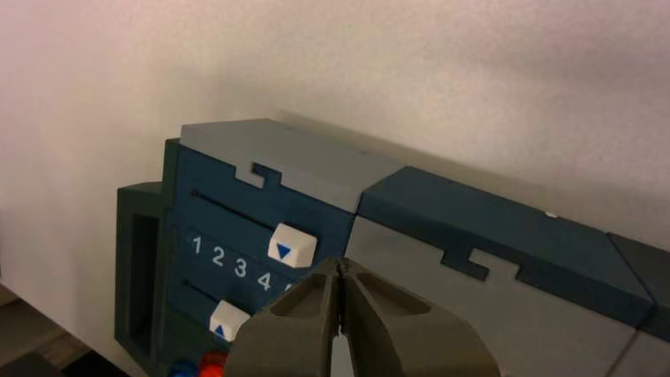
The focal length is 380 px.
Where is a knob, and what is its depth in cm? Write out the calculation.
Location: (292, 246)
Endpoints: (270, 238), (313, 256)
Apparent size = √((313 - 270)² + (256 - 238)²) = 47 px
Real size ≈ 2.0 cm
Distance from the camera = focal length × real size / apparent size = 380 × 2.0 / 47 = 16.2 cm
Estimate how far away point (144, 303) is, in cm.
25.3
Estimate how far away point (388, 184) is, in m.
0.168
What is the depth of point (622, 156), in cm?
17.7
